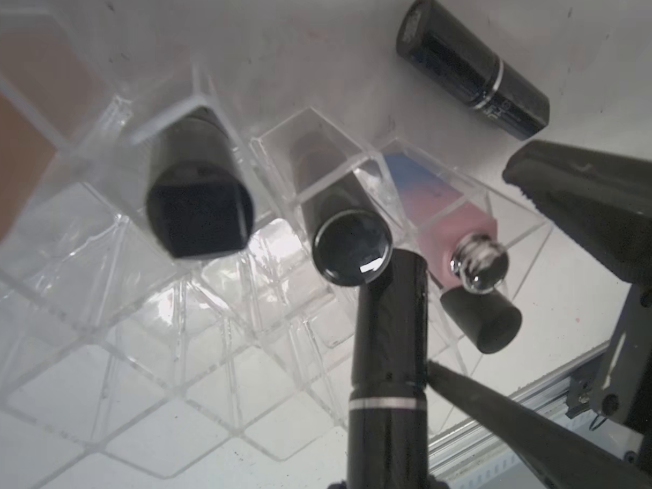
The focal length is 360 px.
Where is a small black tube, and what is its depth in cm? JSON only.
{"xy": [438, 45], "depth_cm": 13.7}
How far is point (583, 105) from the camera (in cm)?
19.7
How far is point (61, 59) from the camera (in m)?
0.109
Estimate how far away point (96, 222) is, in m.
0.135
